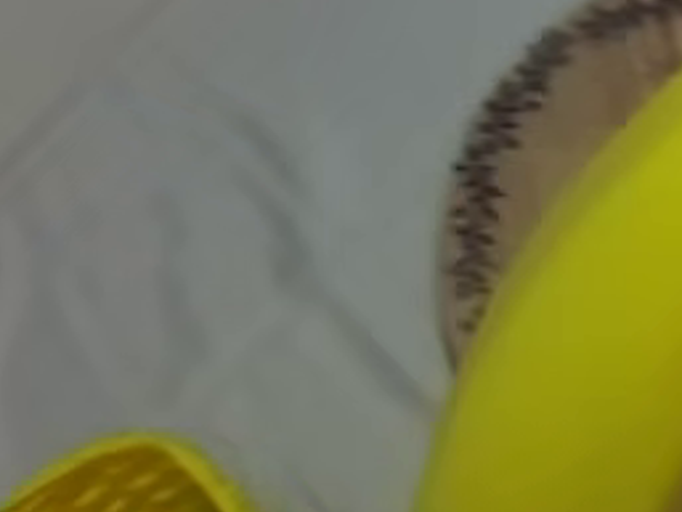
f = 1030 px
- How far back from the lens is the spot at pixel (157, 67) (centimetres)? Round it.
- 64 cm
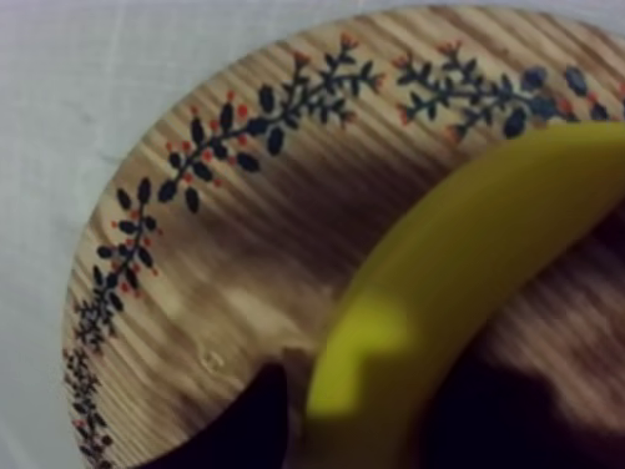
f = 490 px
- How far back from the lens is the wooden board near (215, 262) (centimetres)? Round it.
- 16 cm
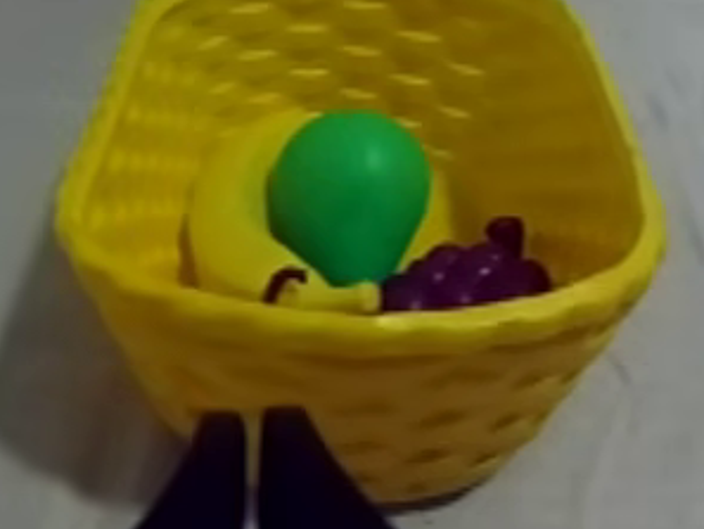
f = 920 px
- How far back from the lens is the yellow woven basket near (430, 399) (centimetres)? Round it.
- 25 cm
